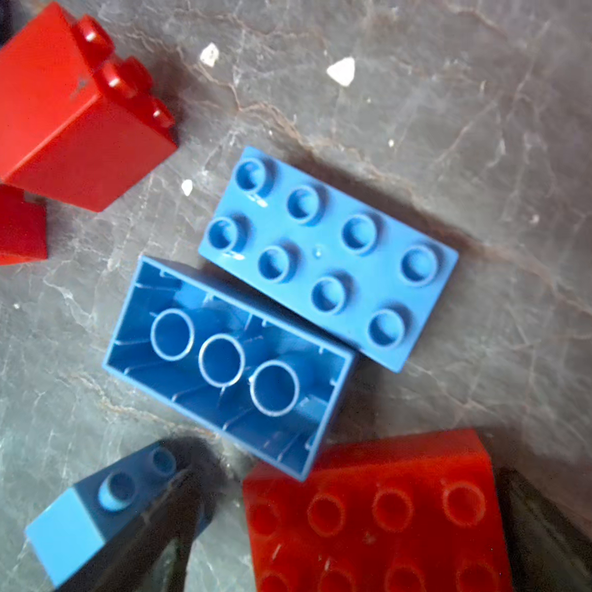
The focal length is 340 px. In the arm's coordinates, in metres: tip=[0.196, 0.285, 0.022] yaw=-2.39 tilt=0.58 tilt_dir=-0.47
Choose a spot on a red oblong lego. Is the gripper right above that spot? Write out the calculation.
Red oblong lego: at (378, 523)
Going straight down, the gripper lands at: (336, 492)
Offset right in the picture ≈ 0.012 m
Offset up in the picture ≈ -0.002 m
Picture right, in the arm's axes = (cos(yaw), sin(yaw)) = (cos(-2.39), sin(-2.39)) = (-0.731, -0.683)
Picture up, in the arm's axes = (-sin(yaw), cos(yaw)) = (0.683, -0.731)
Move = offset right × picture right + offset up × picture up = 0.012 × (-0.731, -0.683) + (-0.002) × (0.683, -0.731) = (-0.010, -0.007) m
Target = tip + move = (0.196, 0.285) + (-0.010, -0.007) = (0.186, 0.278) m
Length of the move = √((-0.010)² + (-0.007)²) = 0.012 m
Lined up (within 0.02 m)? 0.012 < 0.02, so yes
